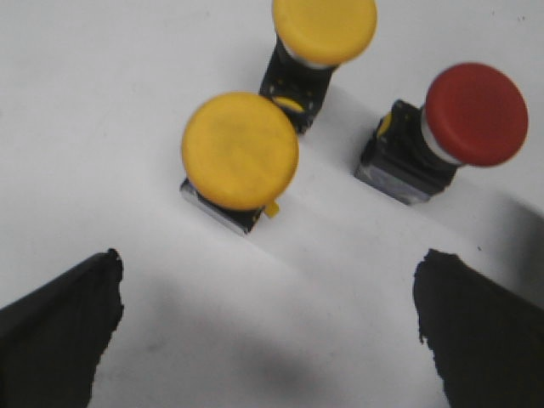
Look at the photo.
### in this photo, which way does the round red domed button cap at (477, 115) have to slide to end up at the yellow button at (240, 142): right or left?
Left

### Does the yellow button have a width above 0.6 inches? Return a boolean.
True

